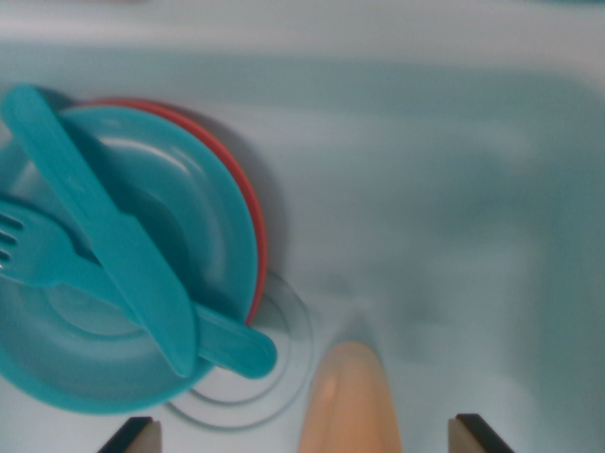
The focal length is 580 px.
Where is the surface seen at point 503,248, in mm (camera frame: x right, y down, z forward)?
(65, 5, 191)

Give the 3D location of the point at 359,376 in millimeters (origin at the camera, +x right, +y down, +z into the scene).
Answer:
(17, 46, 187)

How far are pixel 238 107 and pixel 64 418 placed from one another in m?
0.123

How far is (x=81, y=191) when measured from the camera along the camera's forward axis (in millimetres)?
181

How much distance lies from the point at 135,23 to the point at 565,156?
0.387ft

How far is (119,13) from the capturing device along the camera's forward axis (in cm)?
13.4

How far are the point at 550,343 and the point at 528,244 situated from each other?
0.105 ft

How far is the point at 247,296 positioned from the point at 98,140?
0.069 metres

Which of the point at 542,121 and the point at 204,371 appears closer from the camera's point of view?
the point at 542,121

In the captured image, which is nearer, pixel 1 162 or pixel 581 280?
pixel 581 280

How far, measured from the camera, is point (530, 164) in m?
0.181

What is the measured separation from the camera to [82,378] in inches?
7.41

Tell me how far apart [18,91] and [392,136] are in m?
0.119

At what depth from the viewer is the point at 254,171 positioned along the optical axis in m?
0.194

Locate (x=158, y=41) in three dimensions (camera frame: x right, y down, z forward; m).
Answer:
(-0.035, -0.045, 0.138)

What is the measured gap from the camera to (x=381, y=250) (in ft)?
0.637

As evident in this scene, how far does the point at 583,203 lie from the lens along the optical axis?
15.8cm

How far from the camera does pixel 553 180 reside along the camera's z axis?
173 millimetres

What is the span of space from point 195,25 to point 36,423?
149mm

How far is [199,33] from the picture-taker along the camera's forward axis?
13.5 cm

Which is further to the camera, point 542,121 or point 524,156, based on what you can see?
point 524,156
